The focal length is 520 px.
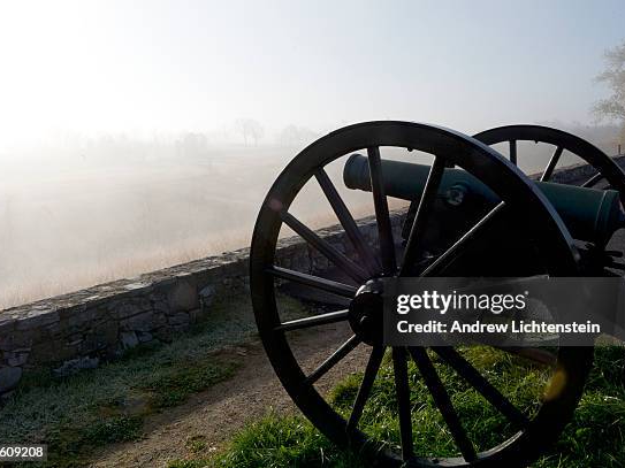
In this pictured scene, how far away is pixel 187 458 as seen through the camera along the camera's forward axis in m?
2.98

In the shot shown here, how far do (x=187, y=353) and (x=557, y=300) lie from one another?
338 centimetres

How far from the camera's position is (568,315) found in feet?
7.22

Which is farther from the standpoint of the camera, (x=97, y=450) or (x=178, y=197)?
(x=178, y=197)

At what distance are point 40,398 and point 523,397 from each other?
11.0ft

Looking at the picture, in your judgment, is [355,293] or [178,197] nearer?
[355,293]

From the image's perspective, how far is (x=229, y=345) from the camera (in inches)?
187

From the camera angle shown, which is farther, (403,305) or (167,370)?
(167,370)

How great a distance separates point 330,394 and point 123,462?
4.24 ft

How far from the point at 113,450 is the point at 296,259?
324 centimetres

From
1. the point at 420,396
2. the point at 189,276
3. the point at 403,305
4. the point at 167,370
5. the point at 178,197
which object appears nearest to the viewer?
the point at 403,305

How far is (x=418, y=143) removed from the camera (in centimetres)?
208

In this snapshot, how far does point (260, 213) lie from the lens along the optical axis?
2.55 meters

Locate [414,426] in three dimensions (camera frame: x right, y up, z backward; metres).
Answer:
(0.55, -1.03, -2.76)

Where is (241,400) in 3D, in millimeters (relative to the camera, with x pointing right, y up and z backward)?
(-509, -1191, -3699)

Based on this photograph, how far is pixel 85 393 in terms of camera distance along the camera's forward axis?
391 centimetres

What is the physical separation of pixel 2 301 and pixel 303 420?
902 cm

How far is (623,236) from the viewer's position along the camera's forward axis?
283 inches

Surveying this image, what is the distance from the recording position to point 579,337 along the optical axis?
2.02 metres

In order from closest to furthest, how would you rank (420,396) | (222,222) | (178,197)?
(420,396)
(222,222)
(178,197)

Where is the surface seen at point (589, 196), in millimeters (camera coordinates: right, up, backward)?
(1344, 184, -2487)

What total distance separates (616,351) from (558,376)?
163 centimetres

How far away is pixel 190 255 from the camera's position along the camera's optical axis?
1181 centimetres
